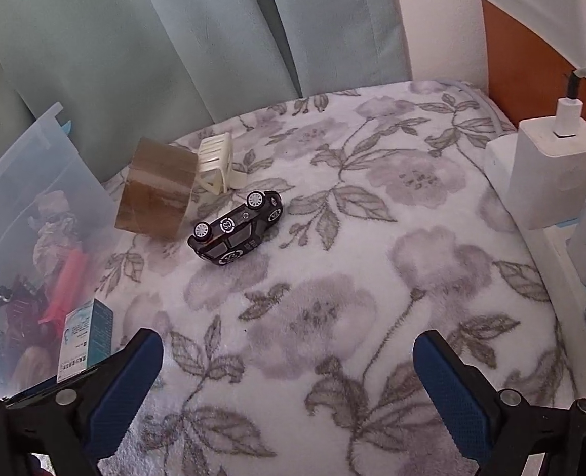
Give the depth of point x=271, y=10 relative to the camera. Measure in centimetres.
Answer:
That's 24.9 cm.
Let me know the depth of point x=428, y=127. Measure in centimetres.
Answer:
24.5 cm.
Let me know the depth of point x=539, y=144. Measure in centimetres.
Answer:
I'd estimate 9.6 cm.
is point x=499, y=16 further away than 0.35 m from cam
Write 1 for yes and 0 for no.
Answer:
0
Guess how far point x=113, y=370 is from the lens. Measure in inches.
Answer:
Close to 3.0 in.
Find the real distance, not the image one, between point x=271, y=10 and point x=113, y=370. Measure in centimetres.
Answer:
31.9 cm
